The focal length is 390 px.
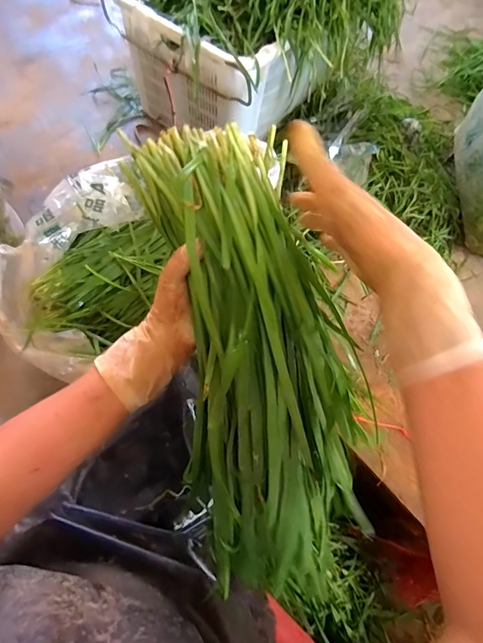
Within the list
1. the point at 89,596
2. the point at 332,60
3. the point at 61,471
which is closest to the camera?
the point at 89,596

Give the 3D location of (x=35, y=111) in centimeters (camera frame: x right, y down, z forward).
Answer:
(-68.6, -70.0, 130.3)

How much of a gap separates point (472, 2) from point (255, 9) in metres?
1.561

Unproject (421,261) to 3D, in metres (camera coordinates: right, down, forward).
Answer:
(0.121, -0.040, 0.261)

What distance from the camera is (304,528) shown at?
354mm

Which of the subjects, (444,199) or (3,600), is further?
(444,199)

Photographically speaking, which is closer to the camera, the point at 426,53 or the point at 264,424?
the point at 264,424

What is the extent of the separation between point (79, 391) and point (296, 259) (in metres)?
0.235

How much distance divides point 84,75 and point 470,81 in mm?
1425

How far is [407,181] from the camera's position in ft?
3.714

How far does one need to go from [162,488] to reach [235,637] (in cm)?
18.3

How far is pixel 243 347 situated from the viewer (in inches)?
12.02

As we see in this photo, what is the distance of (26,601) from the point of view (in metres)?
0.269

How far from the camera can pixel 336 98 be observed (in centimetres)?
117.9

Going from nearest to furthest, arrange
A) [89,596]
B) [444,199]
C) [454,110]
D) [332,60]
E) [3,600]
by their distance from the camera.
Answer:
1. [3,600]
2. [89,596]
3. [332,60]
4. [444,199]
5. [454,110]

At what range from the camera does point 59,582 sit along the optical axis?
294mm

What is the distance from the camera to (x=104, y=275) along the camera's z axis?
70.6cm

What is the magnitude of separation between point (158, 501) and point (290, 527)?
0.659 feet

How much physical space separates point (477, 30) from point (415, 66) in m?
0.504

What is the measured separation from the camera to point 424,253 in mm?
264

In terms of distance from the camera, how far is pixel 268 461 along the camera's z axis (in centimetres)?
33.6

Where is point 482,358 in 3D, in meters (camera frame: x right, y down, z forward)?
(0.145, 0.022, 0.236)
